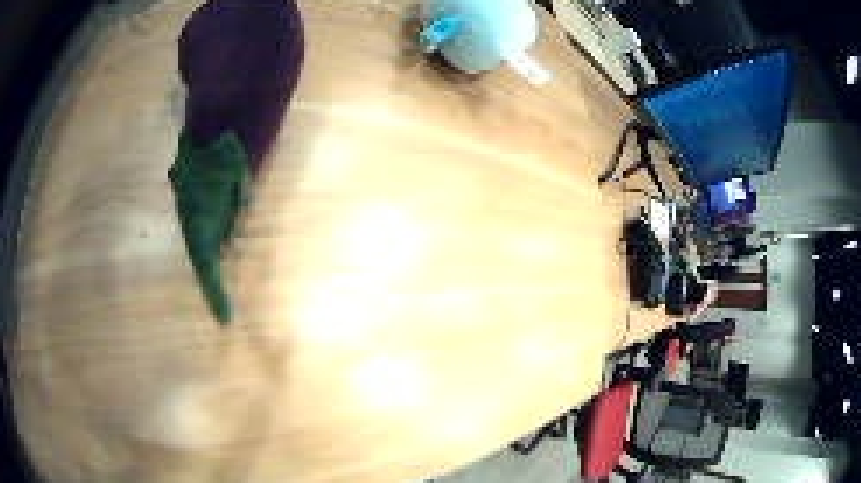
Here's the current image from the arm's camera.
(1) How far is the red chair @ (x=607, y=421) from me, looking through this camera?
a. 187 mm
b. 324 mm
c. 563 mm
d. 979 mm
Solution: d
